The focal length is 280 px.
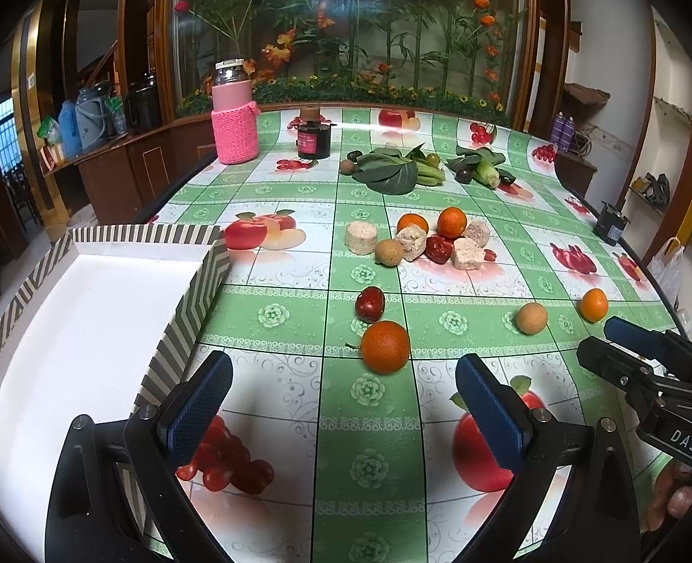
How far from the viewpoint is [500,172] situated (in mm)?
410

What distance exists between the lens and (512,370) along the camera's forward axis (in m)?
0.166

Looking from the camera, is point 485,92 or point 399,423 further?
point 485,92

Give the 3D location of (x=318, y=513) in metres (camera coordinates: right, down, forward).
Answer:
(-0.014, 0.117, 0.102)

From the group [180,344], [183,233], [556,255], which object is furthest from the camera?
[556,255]

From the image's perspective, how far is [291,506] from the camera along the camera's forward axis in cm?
10.4

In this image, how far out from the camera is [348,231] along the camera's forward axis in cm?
24.6

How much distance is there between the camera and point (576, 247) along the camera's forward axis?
0.297 m

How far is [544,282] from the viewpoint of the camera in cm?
23.8

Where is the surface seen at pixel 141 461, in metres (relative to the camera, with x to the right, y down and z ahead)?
(-0.051, 0.045, 0.043)

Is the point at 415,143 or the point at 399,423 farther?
the point at 415,143

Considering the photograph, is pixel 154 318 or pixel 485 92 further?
pixel 485 92

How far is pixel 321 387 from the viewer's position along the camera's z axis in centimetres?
15.7

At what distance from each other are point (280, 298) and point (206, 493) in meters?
0.150

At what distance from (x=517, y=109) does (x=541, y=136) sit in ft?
0.911

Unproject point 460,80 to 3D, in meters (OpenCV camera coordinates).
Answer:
(0.584, -1.022, 1.038)

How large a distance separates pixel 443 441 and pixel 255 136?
1.614 ft

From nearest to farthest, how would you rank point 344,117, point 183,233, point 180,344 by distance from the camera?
point 180,344, point 183,233, point 344,117

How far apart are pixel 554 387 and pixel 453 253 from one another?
150mm

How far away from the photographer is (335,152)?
470 mm

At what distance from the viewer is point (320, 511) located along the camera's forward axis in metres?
0.103

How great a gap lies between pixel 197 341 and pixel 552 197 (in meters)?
0.621

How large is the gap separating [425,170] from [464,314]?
240 millimetres
